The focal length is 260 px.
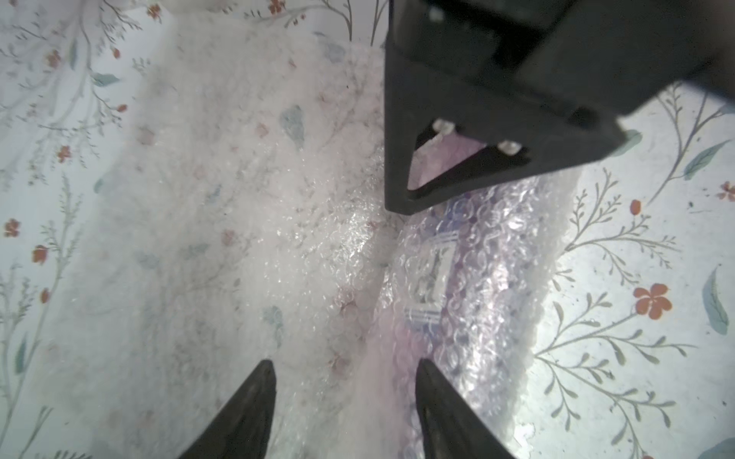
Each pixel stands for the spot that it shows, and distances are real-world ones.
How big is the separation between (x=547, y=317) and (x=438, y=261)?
0.087 meters

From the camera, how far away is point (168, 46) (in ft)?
0.692

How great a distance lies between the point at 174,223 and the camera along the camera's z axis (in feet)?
0.621

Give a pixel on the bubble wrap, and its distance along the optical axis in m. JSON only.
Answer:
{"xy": [238, 199], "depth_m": 0.182}

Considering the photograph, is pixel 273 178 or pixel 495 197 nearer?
pixel 495 197

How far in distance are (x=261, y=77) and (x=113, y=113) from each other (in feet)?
0.440

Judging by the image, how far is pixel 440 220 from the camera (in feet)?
0.388

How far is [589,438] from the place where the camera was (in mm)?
133

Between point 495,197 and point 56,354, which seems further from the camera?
point 56,354

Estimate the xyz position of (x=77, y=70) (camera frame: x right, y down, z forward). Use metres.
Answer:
(-0.243, -0.131, 0.229)

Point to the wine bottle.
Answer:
(433, 270)

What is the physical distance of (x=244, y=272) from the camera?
174mm

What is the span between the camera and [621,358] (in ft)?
0.443

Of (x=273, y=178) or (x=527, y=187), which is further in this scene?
(x=273, y=178)

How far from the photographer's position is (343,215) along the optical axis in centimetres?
16.7

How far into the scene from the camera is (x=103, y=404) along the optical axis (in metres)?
0.182

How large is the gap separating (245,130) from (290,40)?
71mm

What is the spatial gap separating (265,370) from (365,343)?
0.263 feet

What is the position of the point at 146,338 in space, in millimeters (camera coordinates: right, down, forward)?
(-144, 74, 182)
